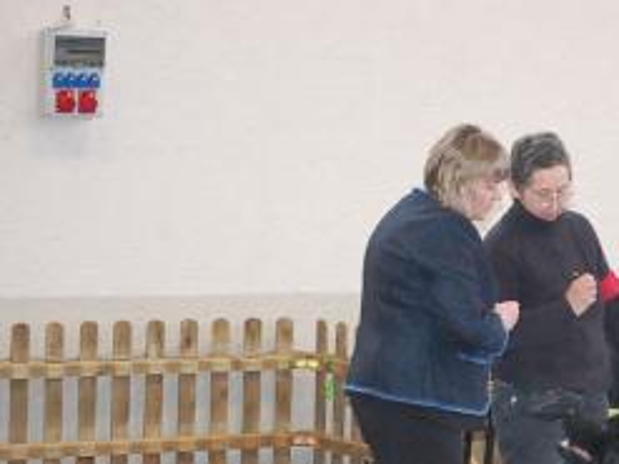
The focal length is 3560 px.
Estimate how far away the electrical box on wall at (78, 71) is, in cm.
1480.7
